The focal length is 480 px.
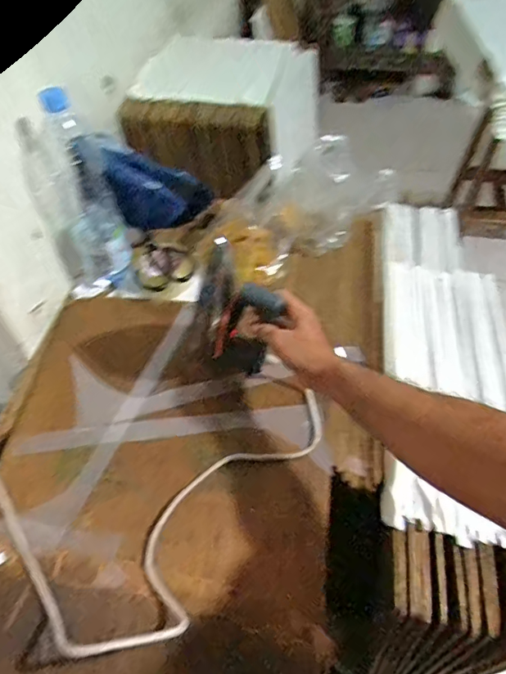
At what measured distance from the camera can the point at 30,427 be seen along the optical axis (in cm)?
68.2

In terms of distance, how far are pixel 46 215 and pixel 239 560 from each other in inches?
23.40

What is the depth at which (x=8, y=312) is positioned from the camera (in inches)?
28.19

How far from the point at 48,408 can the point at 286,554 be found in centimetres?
39.4

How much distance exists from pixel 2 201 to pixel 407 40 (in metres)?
2.376

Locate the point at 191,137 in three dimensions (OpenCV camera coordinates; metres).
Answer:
(-0.174, -0.563, 1.361)

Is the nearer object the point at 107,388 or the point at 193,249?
the point at 107,388

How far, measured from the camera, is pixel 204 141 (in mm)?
1359

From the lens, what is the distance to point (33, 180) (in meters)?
0.737

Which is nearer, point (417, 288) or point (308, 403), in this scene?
point (308, 403)

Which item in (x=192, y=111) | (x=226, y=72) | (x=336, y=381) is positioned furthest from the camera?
(x=226, y=72)

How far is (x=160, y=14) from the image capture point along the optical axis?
155.7 cm

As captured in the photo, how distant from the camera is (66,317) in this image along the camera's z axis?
0.847 meters

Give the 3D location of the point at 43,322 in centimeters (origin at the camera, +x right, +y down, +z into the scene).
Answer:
(-35.0, -2.4, 81.0)

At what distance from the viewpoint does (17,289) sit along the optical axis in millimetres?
742

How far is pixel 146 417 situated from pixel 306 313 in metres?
0.291

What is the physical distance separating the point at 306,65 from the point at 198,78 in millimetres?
433

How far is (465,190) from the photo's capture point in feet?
7.836

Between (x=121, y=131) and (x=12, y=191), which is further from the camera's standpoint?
(x=121, y=131)

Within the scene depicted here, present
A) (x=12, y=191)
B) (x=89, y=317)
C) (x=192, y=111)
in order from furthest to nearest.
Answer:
(x=192, y=111), (x=89, y=317), (x=12, y=191)

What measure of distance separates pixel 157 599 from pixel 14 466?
257 mm

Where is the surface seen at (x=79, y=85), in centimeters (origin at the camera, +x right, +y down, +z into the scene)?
(-46.8, -68.0, 130.6)

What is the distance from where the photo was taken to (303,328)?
0.570 metres
